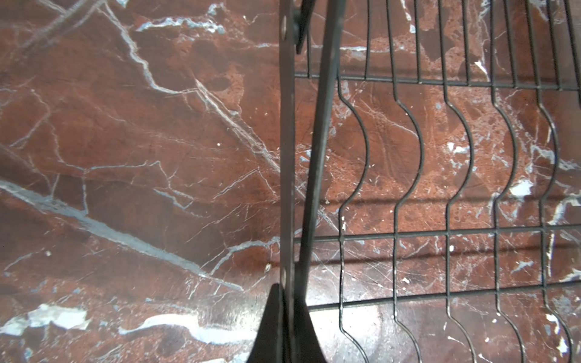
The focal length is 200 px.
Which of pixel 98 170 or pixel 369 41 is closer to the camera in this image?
pixel 98 170

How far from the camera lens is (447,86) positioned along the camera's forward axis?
6.21 inches

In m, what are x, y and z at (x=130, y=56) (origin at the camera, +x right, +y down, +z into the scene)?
(-0.102, -0.075, 0.130)

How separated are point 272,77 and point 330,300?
0.150 metres

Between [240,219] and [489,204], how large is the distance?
19.1cm

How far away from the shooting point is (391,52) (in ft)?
0.501

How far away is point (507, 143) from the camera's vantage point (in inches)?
6.44

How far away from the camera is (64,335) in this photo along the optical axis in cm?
12.2

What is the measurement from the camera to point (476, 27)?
163 mm

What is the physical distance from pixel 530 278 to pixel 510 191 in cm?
6.7

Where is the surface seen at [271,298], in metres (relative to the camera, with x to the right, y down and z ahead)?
(-0.007, 0.045, 0.083)

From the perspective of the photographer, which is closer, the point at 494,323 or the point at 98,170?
the point at 98,170

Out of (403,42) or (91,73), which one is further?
(403,42)

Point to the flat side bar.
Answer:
(287, 157)

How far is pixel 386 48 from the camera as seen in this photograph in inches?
6.00

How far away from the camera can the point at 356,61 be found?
0.489ft

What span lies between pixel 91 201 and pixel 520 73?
1.077 feet

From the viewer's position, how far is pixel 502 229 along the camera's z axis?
0.160 meters
